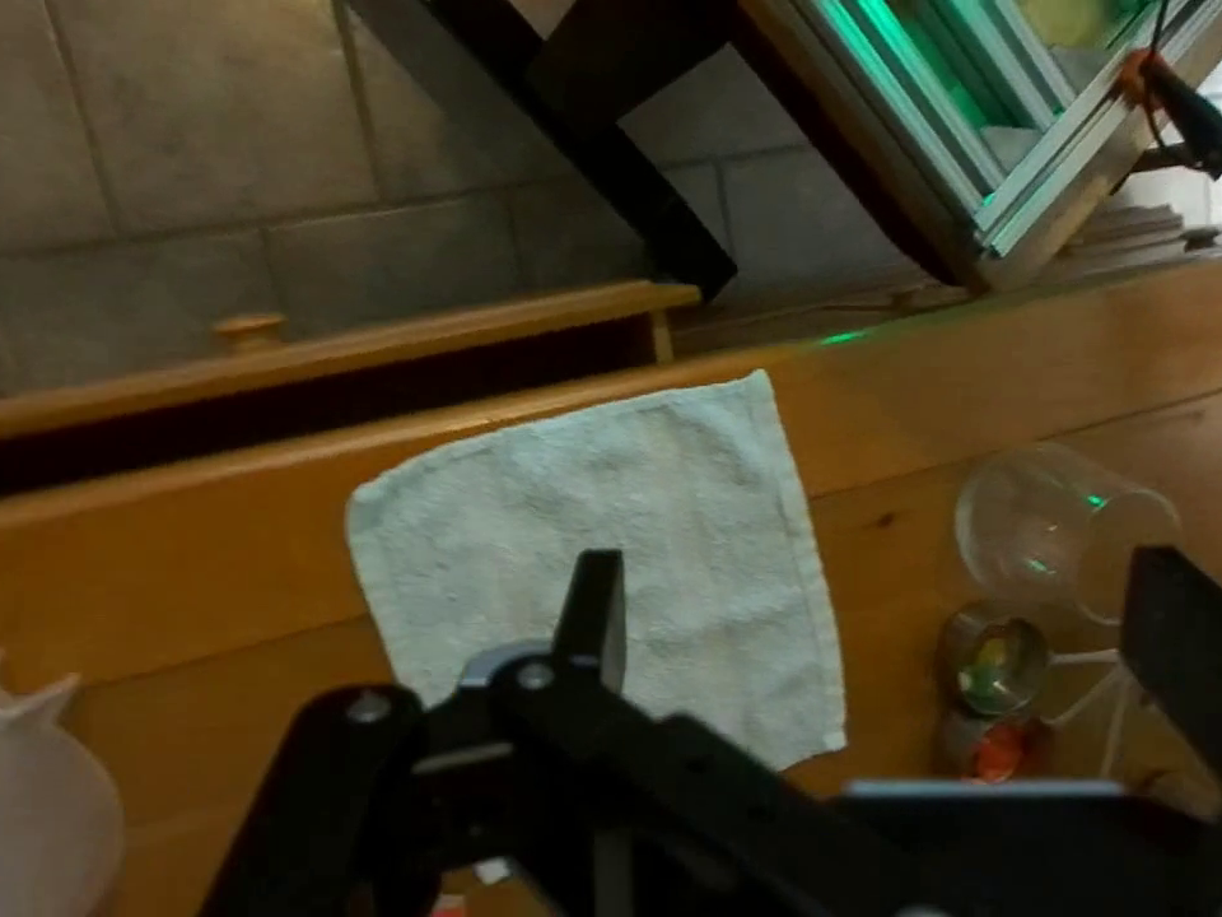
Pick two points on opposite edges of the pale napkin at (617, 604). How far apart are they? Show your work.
Real span ≈ 23.2 cm
Edge pixels: (390, 659), (817, 556)
Span in the image = √((817 - 390)² + (659 - 556)²) = 439 px
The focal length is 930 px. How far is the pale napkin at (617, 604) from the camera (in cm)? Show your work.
Depth = focal length · real span / span in the image = 930 · 23.2 / 439 = 49.1 cm
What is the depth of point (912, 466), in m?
0.545
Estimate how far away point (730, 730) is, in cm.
52.2
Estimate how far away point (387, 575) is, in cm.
44.6
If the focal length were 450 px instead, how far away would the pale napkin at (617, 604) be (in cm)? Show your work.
Depth = focal length · real span / span in the image = 450 · 23.2 / 439 = 23.8 cm
